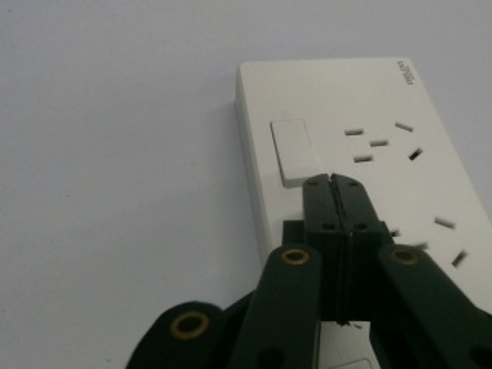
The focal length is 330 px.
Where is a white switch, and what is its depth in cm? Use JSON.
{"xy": [295, 152], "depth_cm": 12.6}
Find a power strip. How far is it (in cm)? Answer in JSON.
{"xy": [339, 116], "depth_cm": 13.9}
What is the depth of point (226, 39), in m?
0.18
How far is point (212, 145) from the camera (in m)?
0.15
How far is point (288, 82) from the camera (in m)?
0.14
